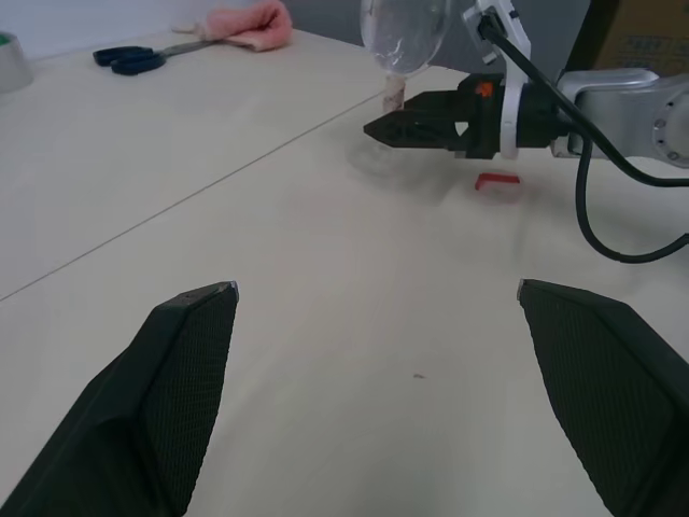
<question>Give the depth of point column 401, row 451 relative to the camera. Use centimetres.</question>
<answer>roughly 18.9 cm</answer>
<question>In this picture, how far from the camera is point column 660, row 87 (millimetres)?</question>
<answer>roughly 253 mm</answer>
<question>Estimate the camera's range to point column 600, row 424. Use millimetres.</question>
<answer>roughly 72 mm</answer>
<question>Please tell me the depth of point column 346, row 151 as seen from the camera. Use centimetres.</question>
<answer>roughly 39.9 cm</answer>
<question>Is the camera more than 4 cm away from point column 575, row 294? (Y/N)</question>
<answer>Y</answer>
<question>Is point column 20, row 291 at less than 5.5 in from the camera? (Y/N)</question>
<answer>N</answer>
